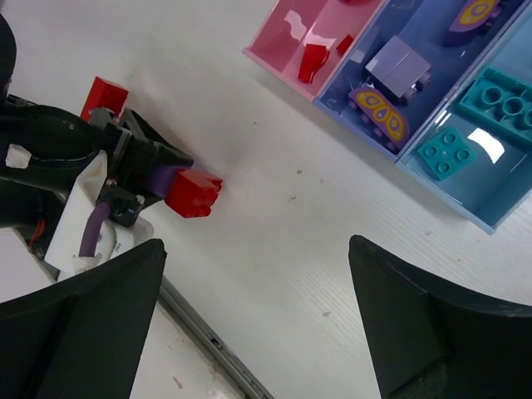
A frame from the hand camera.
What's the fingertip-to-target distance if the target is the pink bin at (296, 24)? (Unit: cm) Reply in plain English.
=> Distance is 22.7 centimeters.
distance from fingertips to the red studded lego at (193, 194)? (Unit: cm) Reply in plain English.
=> Close to 16.6 centimeters.
